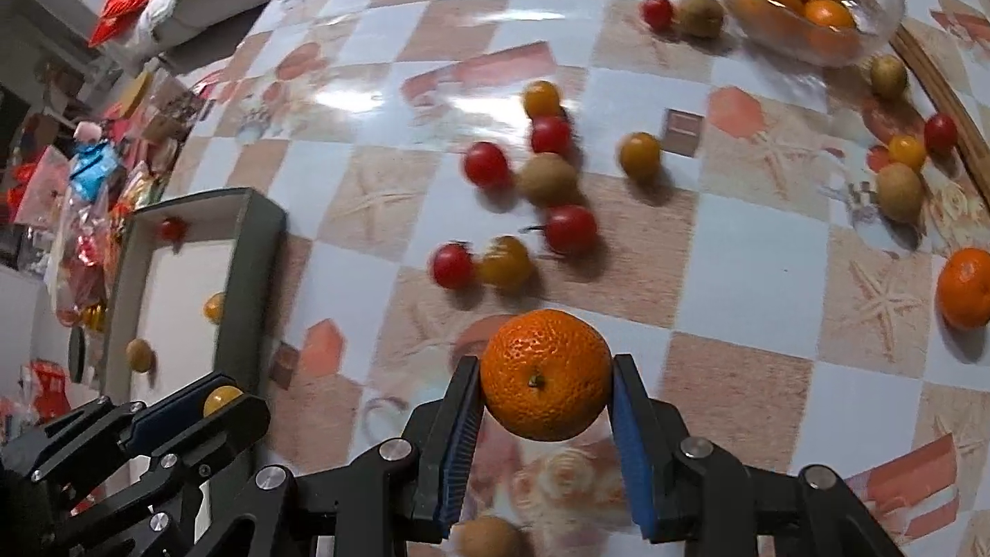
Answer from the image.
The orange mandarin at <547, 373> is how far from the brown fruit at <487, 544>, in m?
0.10 m

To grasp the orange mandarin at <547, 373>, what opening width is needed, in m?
0.03 m

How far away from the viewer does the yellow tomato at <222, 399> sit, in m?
0.12 m

